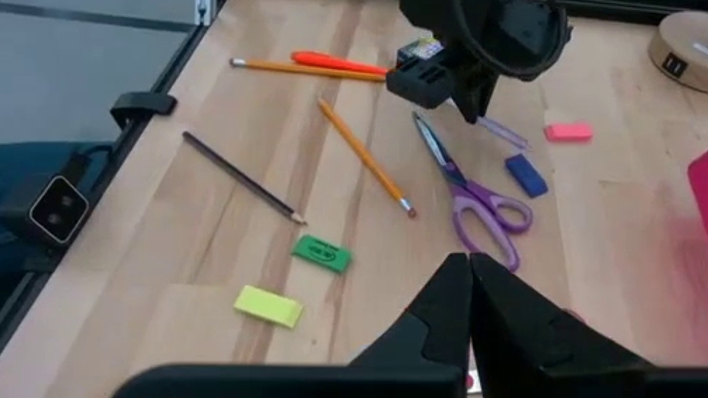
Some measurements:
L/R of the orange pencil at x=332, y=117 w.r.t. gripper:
left
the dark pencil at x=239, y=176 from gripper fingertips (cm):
36.5
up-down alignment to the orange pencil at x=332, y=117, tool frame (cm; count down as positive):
3.9
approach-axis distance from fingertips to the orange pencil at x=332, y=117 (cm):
38.3
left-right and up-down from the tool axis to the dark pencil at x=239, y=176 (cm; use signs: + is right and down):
-18.0, 7.9
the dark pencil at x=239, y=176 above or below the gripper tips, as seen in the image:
above
